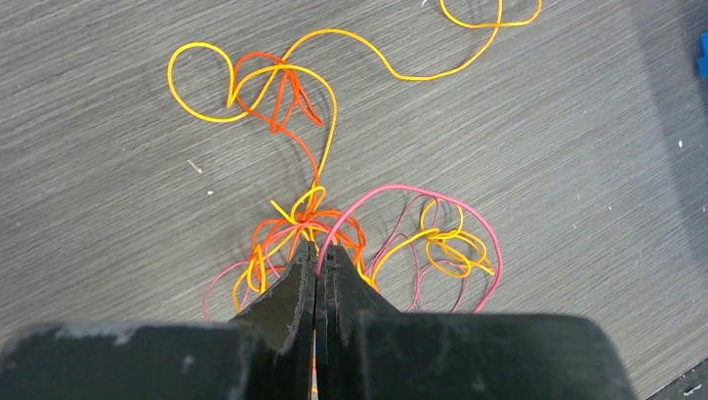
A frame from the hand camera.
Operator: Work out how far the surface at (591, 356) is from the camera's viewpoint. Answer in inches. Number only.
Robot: 1.3
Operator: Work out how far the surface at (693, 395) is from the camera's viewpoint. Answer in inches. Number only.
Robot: 15.1
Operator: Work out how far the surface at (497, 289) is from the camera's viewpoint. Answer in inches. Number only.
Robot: 12.4
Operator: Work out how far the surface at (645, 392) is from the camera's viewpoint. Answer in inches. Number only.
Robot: 14.5
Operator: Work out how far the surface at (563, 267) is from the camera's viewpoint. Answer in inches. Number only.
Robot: 13.0
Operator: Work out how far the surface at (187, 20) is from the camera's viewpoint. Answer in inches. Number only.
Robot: 9.3
